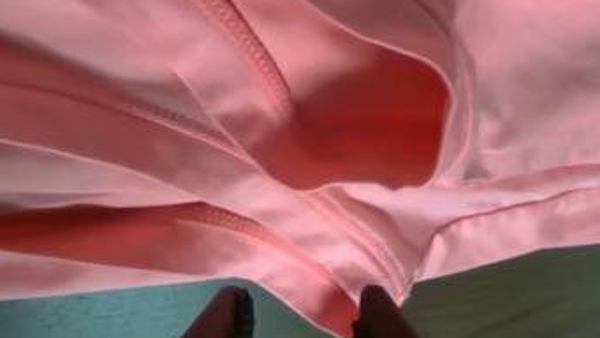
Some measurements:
depth excess of the spot at pixel (482, 268) over the spot at pixel (361, 83):
0.108 m
distance the spot at pixel (41, 110) to the spot at pixel (250, 139):
0.054 m
camera-to-spot at pixel (539, 92) distance:
0.186 m
distance the spot at pixel (419, 198) to the spot at pixel (168, 34):
0.109 m
the spot at pixel (361, 83) distance from the spot at pixel (539, 92):
0.062 m
the spot at pixel (250, 139) depth value:
0.159 m
farther from viewpoint the spot at pixel (419, 198) vs the spot at pixel (41, 110):
The spot at pixel (419, 198)
